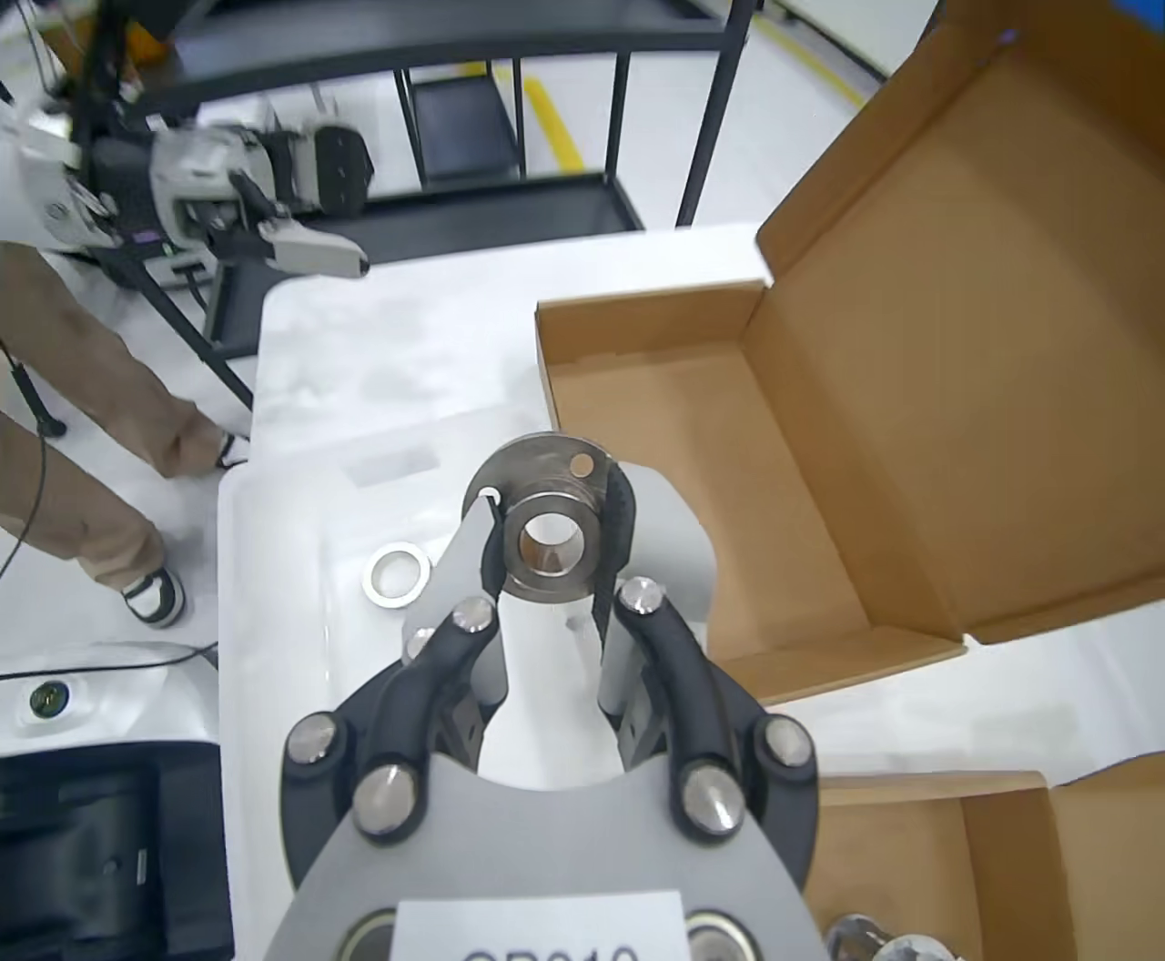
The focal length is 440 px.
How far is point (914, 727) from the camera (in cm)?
29.2
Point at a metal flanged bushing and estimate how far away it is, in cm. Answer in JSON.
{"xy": [548, 481], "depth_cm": 12.8}
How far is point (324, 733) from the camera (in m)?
0.068
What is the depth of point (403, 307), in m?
0.432
